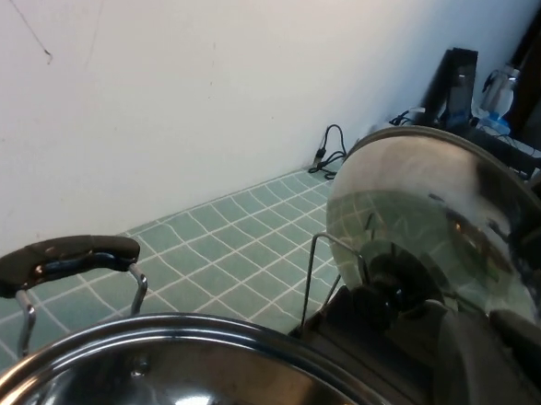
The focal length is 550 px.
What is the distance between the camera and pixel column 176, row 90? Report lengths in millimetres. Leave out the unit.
581
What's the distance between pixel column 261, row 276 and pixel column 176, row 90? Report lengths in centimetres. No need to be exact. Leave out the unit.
25
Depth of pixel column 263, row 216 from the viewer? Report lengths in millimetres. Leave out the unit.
858
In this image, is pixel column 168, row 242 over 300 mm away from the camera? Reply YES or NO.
YES
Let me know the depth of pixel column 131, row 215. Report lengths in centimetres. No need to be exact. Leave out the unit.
65
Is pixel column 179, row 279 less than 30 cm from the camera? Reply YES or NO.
NO
